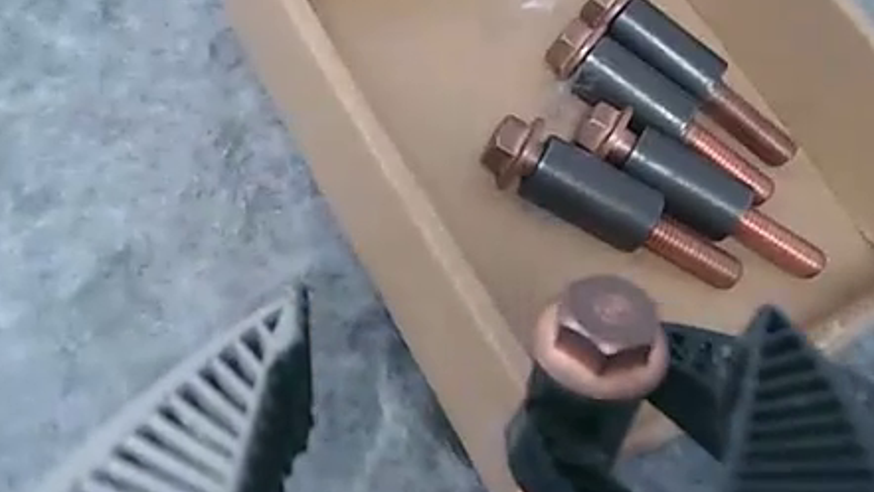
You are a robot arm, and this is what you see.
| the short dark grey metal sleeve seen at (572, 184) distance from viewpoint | 8 in. |
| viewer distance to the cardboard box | 10 in. |
